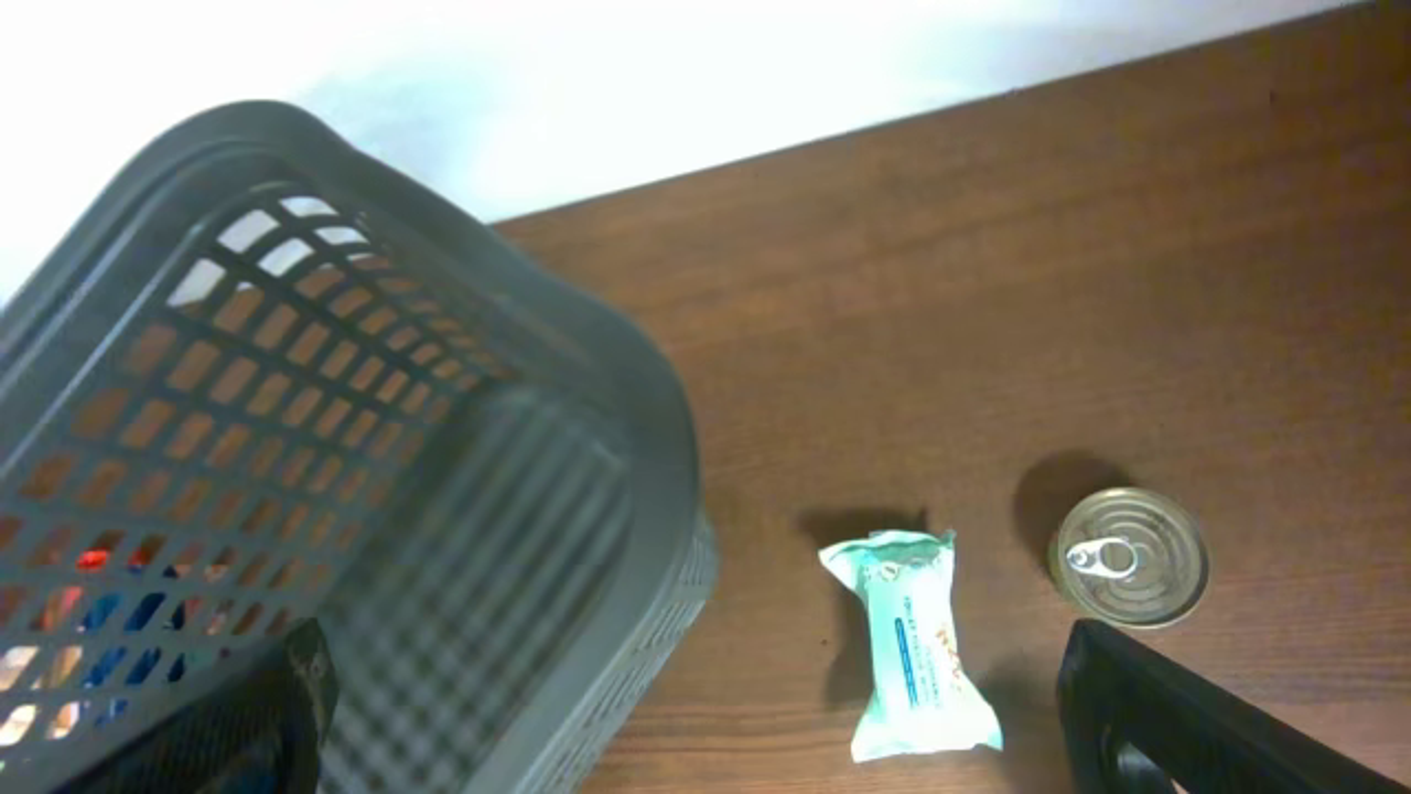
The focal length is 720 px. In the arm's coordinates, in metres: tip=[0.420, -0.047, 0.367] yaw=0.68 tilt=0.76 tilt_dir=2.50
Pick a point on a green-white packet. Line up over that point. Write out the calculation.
Green-white packet: at (929, 715)
Spot straight below the gripper: (839, 629)
Gap right in the picture ≈ 0.047 m
Gap up in the picture ≈ -0.045 m
Picture right, in the arm's axes = (cos(yaw), sin(yaw)) = (cos(0.68), sin(0.68)) = (0.778, 0.629)
Picture up, in the arm's axes = (-sin(yaw), cos(yaw)) = (-0.629, 0.778)
Move = gap right * picture right + gap up * picture up = 0.047 * (0.778, 0.629) + (-0.045) * (-0.629, 0.778) = (0.065, -0.005) m
Goal = tip + move = (0.420, -0.047) + (0.065, -0.005) = (0.485, -0.052) m
Length of the move = sqrt(0.065^2 + (-0.005)^2) = 0.065 m
Lined up before moving (within 0.02 m)? 0.065 >= 0.02, so no
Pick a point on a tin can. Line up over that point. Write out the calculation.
Tin can: at (1129, 561)
Spot straight below the gripper: (839, 629)
Gap right in the picture ≈ 0.160 m
Gap up in the picture ≈ 0.038 m
Picture right, in the arm's axes = (cos(yaw), sin(yaw)) = (cos(0.68), sin(0.68)) = (0.778, 0.629)
Picture up, in the arm's axes = (-sin(yaw), cos(yaw)) = (-0.629, 0.778)
Move = gap right * picture right + gap up * picture up = 0.160 * (0.778, 0.629) + 0.038 * (-0.629, 0.778) = (0.101, 0.130) m
Goal = tip + move = (0.420, -0.047) + (0.101, 0.130) = (0.521, 0.083) m
Length of the move = sqrt(0.101^2 + 0.130^2) = 0.165 m
Lined up before moving (within 0.02 m)? 0.165 >= 0.02, so no
